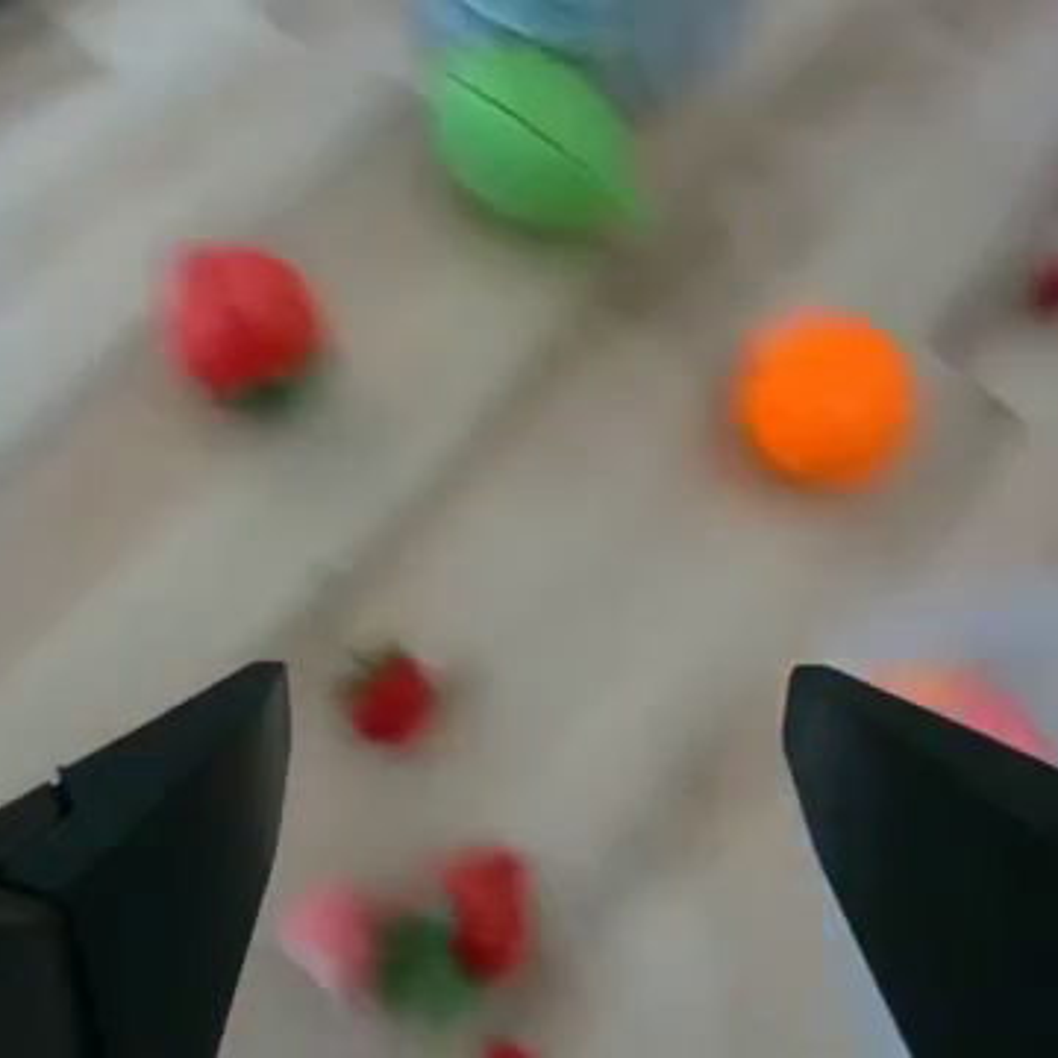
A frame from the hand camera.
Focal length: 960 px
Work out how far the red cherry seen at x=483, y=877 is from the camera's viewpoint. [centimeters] 23.4cm
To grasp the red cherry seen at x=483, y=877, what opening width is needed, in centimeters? 1.9cm
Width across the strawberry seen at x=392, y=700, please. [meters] 0.023m
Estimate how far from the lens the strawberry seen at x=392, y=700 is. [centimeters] 25.3cm
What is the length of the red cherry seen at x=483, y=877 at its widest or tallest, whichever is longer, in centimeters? 3.1cm
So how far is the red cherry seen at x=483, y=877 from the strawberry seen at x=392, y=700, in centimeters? 5.1cm
